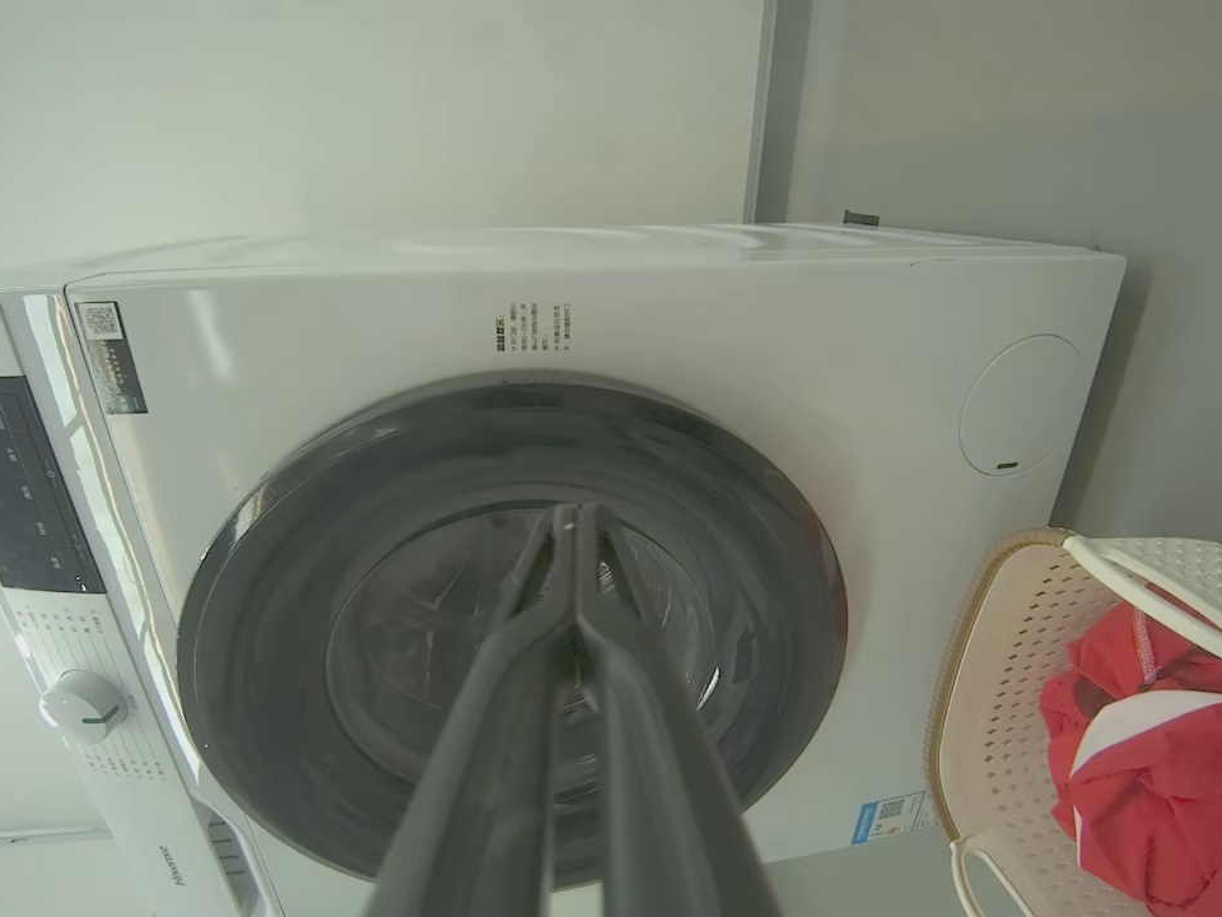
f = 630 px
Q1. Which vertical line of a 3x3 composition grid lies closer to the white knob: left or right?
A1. left

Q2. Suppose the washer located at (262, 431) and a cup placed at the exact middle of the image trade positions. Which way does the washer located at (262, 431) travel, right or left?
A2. right

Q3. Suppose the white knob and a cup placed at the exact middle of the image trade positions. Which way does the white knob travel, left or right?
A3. right

